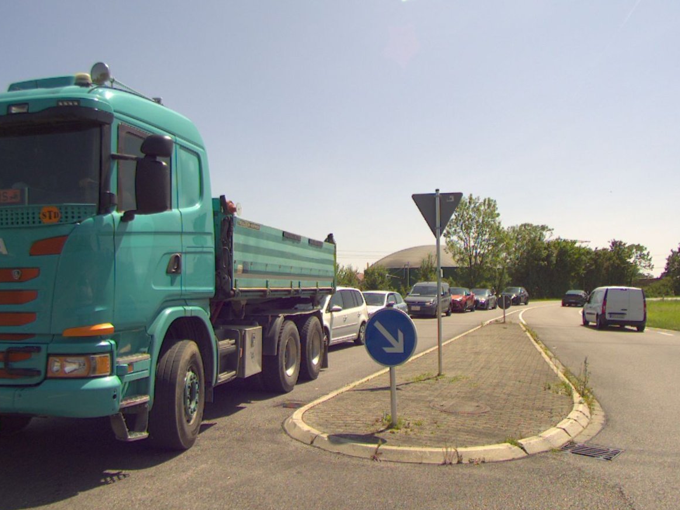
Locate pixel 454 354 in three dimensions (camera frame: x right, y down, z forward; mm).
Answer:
(2398, 2017, 12204)

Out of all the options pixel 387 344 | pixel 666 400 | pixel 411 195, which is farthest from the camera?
pixel 411 195

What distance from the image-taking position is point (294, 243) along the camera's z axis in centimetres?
902

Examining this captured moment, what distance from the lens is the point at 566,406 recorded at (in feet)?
23.3

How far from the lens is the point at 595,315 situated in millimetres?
24988

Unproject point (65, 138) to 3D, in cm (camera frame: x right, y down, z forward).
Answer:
(-296, -120, 610)

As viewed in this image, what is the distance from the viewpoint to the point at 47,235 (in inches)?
174

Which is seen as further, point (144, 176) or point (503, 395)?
point (503, 395)

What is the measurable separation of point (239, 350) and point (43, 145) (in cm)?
323

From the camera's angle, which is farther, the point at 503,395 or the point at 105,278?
the point at 503,395

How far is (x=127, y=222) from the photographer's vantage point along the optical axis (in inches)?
190

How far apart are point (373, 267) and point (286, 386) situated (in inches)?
1771

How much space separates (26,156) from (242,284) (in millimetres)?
2802

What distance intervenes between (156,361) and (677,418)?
612cm

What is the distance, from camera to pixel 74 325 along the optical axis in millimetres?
4363

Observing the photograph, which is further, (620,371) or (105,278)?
(620,371)

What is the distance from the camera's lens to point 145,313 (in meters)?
5.05

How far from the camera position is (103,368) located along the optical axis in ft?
14.8

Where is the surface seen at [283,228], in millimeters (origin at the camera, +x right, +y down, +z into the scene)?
(-851, -383, 8561)

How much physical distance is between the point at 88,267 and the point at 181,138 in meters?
1.88

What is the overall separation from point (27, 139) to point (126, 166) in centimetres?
199

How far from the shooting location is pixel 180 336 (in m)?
6.17

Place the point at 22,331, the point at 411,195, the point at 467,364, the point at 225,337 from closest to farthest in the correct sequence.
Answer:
the point at 22,331 → the point at 225,337 → the point at 411,195 → the point at 467,364
